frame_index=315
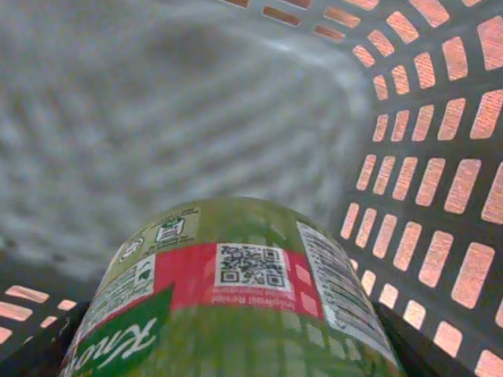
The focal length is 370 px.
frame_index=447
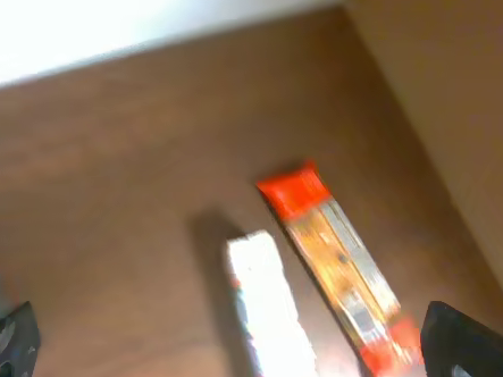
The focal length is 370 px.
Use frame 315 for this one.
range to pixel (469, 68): 18.1 cm
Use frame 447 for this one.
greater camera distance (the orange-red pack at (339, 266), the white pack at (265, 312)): the orange-red pack
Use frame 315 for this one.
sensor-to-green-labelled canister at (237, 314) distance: 5.8 cm
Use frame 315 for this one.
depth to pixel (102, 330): 6.4 cm
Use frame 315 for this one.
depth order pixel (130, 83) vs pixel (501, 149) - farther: pixel (130, 83)
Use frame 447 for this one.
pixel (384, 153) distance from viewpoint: 59.0 cm
